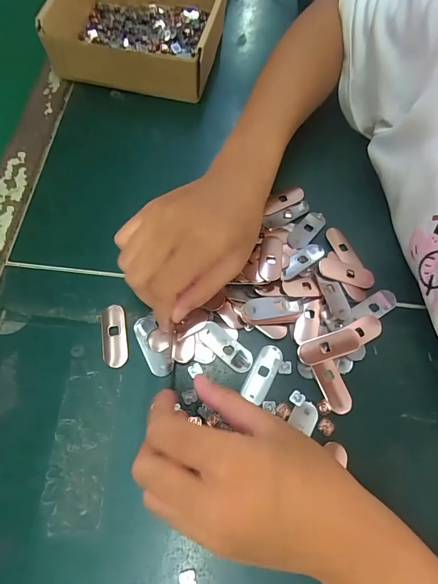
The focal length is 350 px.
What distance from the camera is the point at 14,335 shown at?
0.279 m

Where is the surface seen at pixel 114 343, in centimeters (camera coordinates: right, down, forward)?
(-8.2, 4.1, 27.6)

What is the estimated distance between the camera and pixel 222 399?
0.216m

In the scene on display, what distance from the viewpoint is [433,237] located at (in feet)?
0.862

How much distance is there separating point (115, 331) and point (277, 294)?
13.5 cm

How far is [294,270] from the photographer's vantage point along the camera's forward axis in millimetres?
294

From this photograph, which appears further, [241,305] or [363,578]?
[241,305]

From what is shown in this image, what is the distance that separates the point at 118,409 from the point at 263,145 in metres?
0.235

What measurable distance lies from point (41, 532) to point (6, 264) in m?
0.207

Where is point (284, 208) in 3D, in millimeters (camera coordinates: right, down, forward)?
(62, -79, 330)

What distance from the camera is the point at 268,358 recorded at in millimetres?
274

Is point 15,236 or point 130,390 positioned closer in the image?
point 130,390

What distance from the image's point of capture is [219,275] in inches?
9.54

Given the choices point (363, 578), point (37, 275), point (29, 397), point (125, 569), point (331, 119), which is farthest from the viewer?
point (331, 119)

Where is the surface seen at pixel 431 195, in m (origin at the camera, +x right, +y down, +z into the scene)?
(0.160, -0.073, 0.264)

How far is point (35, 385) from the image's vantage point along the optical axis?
0.265 meters

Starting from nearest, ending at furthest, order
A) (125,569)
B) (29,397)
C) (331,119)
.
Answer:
(125,569) → (29,397) → (331,119)

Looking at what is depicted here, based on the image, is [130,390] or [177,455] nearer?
[177,455]

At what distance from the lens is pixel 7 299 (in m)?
0.291

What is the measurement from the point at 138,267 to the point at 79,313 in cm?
9.2

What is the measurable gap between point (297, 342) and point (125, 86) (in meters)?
0.322

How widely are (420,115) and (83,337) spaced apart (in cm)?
31.1

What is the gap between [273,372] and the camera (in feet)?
0.888
